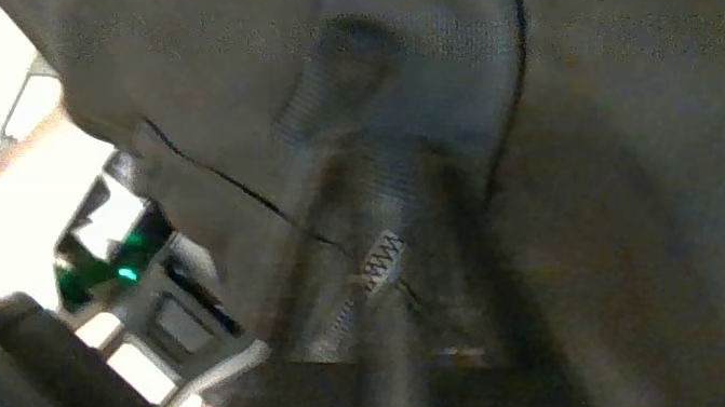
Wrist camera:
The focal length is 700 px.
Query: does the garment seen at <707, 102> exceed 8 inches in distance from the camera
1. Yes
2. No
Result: 2.
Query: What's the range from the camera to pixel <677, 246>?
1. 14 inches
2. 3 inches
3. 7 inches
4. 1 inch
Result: 3.
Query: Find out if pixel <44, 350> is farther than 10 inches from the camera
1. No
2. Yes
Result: 2.
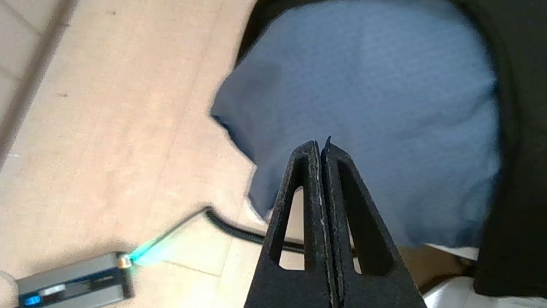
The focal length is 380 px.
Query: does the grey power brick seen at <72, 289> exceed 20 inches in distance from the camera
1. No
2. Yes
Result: 2.
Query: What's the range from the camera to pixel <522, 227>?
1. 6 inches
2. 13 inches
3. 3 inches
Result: 2.
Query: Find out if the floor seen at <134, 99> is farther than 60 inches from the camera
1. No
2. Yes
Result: 1.
